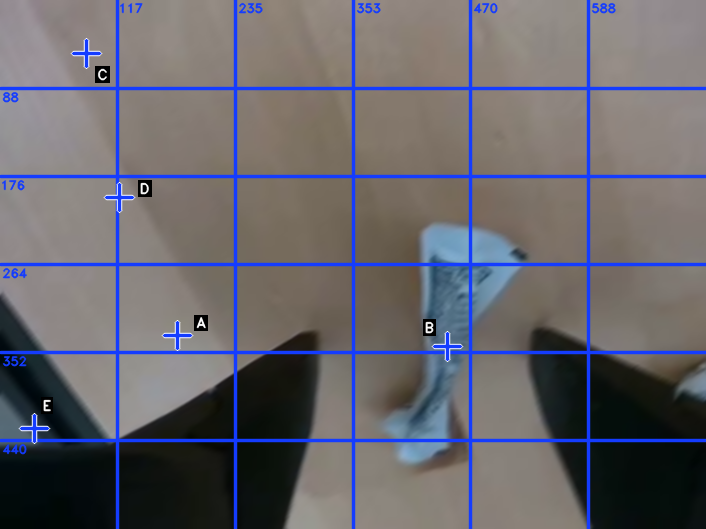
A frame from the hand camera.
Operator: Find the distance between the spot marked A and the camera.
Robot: 10.9 centimetres.
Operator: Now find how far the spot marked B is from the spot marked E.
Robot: 10.5 centimetres.
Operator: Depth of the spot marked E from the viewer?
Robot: 12.2 centimetres.
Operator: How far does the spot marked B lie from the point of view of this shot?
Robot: 10.2 centimetres.
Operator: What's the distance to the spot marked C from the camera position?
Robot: 8.7 centimetres.
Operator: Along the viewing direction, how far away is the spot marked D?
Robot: 9.7 centimetres.
